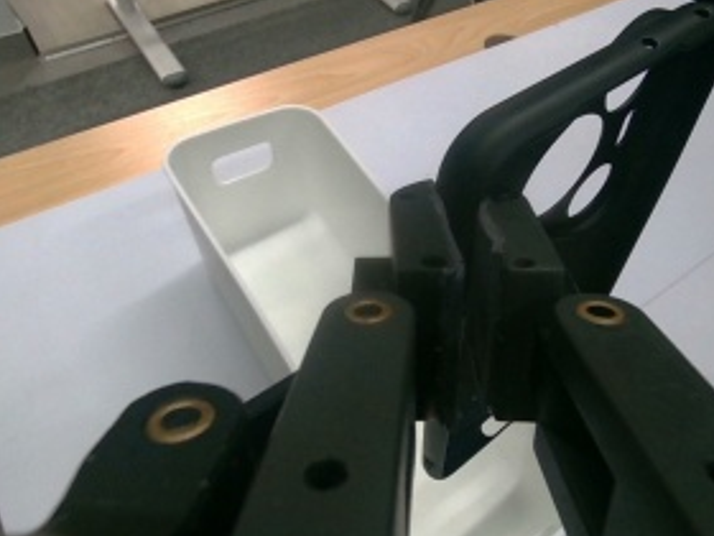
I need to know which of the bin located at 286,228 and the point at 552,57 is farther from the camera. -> the point at 552,57
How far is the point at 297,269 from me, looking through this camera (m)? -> 0.388 m
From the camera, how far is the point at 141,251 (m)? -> 0.399 m
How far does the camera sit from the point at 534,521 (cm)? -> 28.8 cm
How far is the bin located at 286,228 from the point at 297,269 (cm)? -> 3.7 cm
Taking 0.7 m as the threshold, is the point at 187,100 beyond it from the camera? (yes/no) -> no
